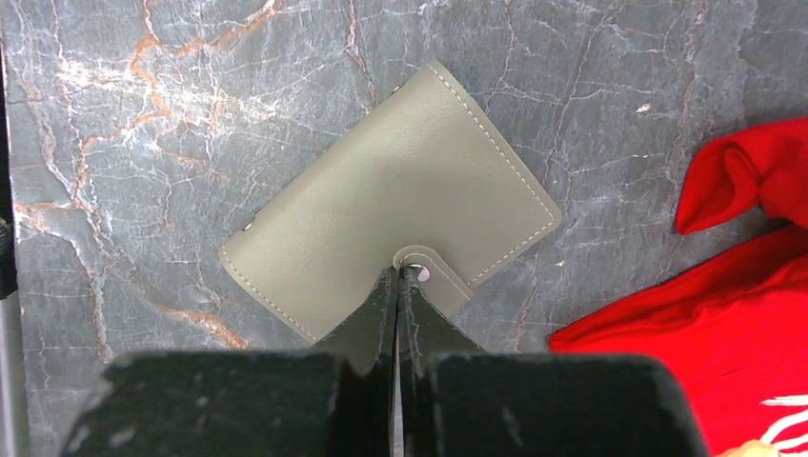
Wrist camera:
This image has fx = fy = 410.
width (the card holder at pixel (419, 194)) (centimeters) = 10
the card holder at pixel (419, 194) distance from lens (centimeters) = 15
